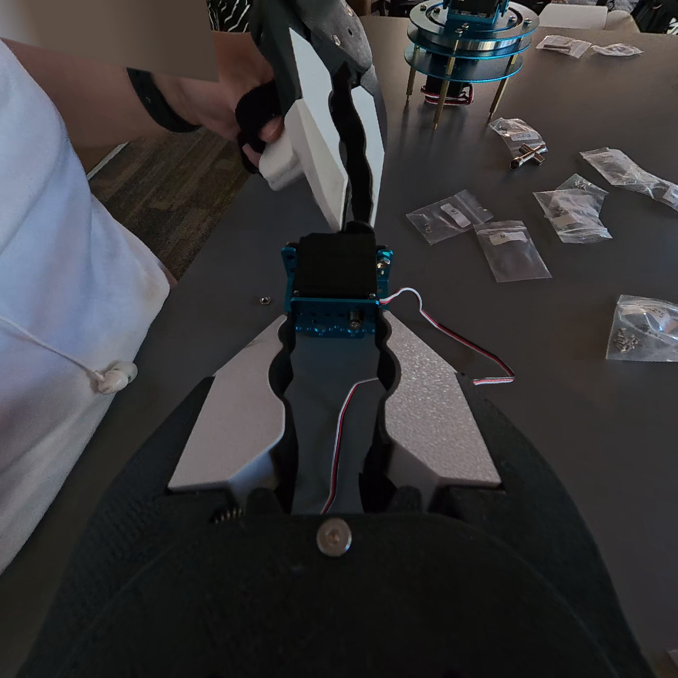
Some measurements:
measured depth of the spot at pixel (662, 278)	8.4 inches.
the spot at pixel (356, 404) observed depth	6.7 inches.
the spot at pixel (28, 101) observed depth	5.8 inches.
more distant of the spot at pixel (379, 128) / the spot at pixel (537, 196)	The spot at pixel (537, 196).
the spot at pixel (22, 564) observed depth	5.3 inches.
